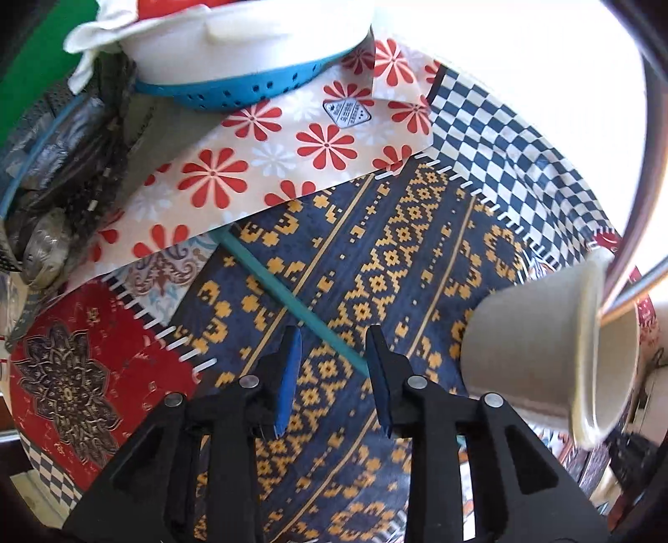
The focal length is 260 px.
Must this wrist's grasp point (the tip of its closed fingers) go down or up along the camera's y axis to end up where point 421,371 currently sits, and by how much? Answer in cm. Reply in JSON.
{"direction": "down", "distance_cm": 2.4}

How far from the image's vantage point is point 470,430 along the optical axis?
0.201ft

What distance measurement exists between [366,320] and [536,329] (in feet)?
0.289

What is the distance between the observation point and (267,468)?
0.109 m

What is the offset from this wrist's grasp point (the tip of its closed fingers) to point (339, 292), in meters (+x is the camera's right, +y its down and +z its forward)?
(0.003, -0.022, 0.009)

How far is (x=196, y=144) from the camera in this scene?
0.418 feet

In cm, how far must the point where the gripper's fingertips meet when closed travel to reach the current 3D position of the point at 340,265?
3.9

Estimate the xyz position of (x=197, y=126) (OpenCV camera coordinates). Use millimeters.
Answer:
(-91, -95, 134)

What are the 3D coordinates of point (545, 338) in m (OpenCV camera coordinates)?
(0.086, 0.028, 0.075)

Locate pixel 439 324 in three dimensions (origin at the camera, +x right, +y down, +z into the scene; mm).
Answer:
(63, 33, 143)

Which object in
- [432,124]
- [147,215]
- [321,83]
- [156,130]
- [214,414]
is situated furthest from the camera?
[432,124]

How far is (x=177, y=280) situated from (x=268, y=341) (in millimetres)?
64

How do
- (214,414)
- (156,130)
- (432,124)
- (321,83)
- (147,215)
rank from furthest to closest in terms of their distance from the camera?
(432,124) > (321,83) > (156,130) > (147,215) > (214,414)

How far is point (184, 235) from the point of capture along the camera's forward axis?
114 mm

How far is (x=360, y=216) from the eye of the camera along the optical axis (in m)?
0.153

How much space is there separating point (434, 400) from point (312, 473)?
97 mm

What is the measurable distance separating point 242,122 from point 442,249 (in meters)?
0.156

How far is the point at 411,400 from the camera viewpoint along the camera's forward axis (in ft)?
0.238

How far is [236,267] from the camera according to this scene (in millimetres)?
135

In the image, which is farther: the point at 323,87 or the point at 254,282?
the point at 323,87

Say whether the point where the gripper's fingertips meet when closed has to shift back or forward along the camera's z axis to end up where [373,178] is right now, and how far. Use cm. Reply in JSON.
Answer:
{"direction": "forward", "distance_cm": 3.0}

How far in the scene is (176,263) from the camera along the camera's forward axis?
0.429 ft

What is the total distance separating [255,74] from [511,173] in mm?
217

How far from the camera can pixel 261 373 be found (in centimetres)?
8.4

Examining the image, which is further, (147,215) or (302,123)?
(302,123)

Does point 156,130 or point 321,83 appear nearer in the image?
point 156,130

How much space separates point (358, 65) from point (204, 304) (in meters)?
0.220
